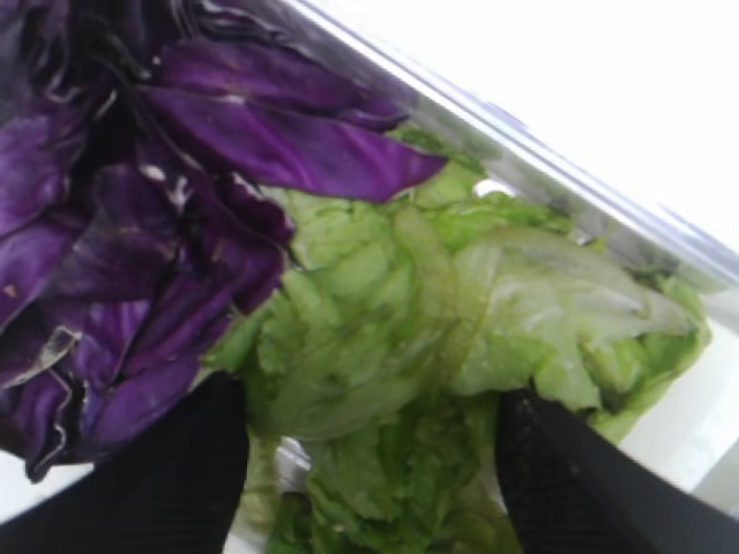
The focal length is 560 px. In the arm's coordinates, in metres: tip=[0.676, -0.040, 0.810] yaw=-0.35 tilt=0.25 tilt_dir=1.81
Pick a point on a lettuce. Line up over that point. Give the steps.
Lettuce: at (463, 336)
Going straight down, the gripper lands at: (373, 409)
Error right in the image ≈ 0.018 m
Error up in the image ≈ 0.020 m
Image right, in the arm's axes = (cos(yaw), sin(yaw)) = (cos(-0.35), sin(-0.35)) = (0.939, -0.343)
Image up, in the arm's axes = (-sin(yaw), cos(yaw)) = (0.343, 0.939)
Move = error right × image right + error up × image up = 0.018 × (0.939, -0.343) + 0.020 × (0.343, 0.939) = (0.024, 0.013) m
Goal = tip + move = (0.676, -0.040) + (0.024, 0.013) = (0.700, -0.027) m
Distance to move = √(0.024² + 0.013²) = 0.027 m
Lined up already (within 0.02 m)? 0.027 ≥ 0.02, so no
